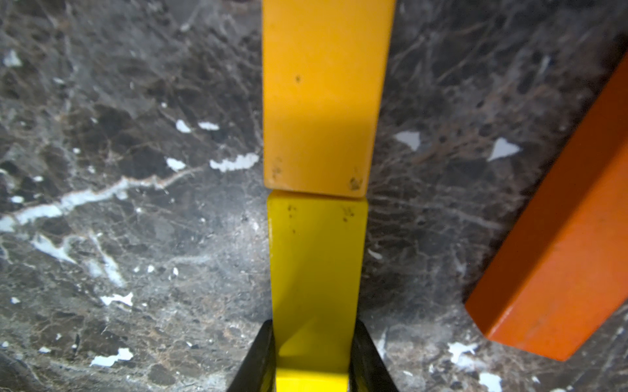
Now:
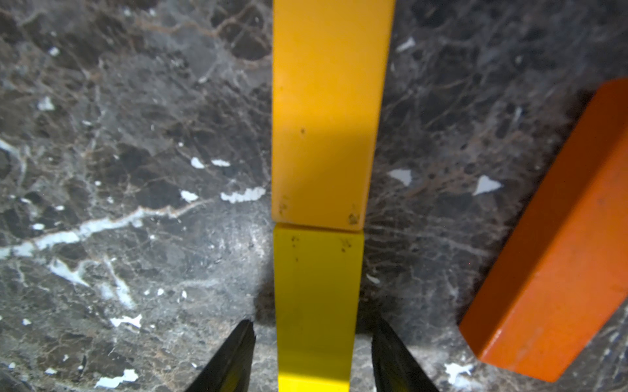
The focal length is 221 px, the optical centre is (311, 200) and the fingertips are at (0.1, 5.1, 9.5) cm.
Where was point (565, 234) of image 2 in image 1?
[593, 200]
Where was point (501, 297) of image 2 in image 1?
[514, 272]
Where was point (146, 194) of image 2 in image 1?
[129, 163]
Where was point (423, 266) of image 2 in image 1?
[429, 240]
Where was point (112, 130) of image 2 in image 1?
[87, 89]
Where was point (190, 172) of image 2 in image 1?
[176, 137]
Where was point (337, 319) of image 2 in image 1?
[339, 297]
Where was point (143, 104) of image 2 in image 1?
[120, 57]
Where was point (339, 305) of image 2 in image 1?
[339, 281]
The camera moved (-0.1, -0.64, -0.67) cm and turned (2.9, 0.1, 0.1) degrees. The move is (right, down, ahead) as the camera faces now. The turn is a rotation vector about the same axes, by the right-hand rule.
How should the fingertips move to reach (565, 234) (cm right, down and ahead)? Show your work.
Same point in image 1: (593, 200)
Lens distortion: small
Without the rotation = (593, 200) rotated by (-2.9, -0.1, -0.1) degrees = (592, 211)
Parallax in x = 592 - 565 = 27 px
Pixels from centre = 592 - 311 = 281 px
Depth = (focal length * move right - pixels from centre * move ahead) / parallax = (221 * (-0.1) - 281 * (-0.67)) / 27 = (-22.1 - (-188.27)) / 27 = 166.17 / 27 = 6.2 cm
Right of the camera = (x - centre x) * depth / focal length = (565 - 311) * 6.2 / 221 = 7.1 cm
Down from the camera = (y - centre y) * depth / focal length = (234 - 200) * 6.2 / 221 = 1.0 cm
From the fingertips = (right, down, depth) - fingertips = (7.1, 1.0, 6.2) - (0.1, 5.1, 9.5) = (7.0, -4.1, -3.3) cm
Is that point where the fingertips would close? no
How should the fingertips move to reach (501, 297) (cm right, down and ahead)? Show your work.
Same point in image 1: (514, 272)
Lens distortion: small
Without the rotation = (514, 272) rotated by (-2.9, -0.1, -0.1) degrees = (517, 284)
Parallax in x = 517 - 501 = 16 px
Pixels from centre = 517 - 311 = 206 px
Depth = (focal length * move right - pixels from centre * move ahead) / parallax = (221 * (-0.1) - 206 * (-0.67)) / 16 = (-22.1 - (-138.02)) / 16 = 115.92 / 16 = 7.2 cm
Right of the camera ≈ 6.3 cm
Down from the camera ≈ 3.0 cm
From the fingertips = (right, down, depth) - fingertips = (6.3, 3.0, 7.2) - (0.1, 5.1, 9.5) = (6.2, -2.1, -2.3) cm
Is that point where the fingertips would close? no
